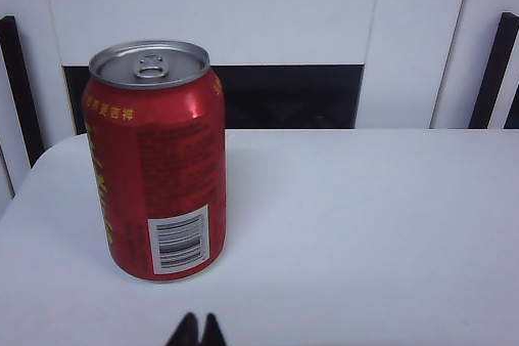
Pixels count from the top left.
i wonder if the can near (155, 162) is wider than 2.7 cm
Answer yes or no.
yes
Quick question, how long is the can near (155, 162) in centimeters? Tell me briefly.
Judging from the image, the can near (155, 162) is about 12.3 cm long.
